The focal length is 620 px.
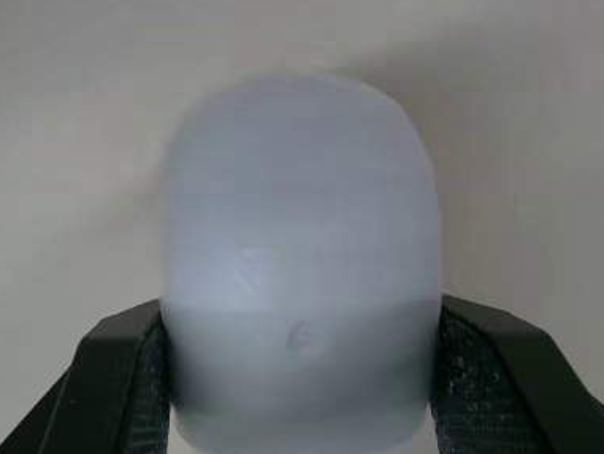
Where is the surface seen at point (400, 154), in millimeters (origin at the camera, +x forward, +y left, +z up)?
(91, -14, 10)

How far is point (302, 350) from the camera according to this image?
0.079 meters

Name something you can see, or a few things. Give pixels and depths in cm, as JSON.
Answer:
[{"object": "lid", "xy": [300, 246], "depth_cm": 7.8}]

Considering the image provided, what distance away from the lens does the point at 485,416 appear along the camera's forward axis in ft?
0.243

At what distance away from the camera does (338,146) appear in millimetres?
83

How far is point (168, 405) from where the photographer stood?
0.285 ft

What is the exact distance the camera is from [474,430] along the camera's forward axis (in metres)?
0.078

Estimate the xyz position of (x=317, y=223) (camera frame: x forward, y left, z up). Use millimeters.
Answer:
(79, -2, 0)

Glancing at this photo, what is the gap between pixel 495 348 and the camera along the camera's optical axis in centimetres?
7.3

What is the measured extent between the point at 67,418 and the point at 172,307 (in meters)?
0.024

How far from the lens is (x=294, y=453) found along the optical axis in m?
0.085

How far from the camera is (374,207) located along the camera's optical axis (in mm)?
83

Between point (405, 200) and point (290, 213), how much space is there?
1.8cm

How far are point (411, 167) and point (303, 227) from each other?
0.073 feet
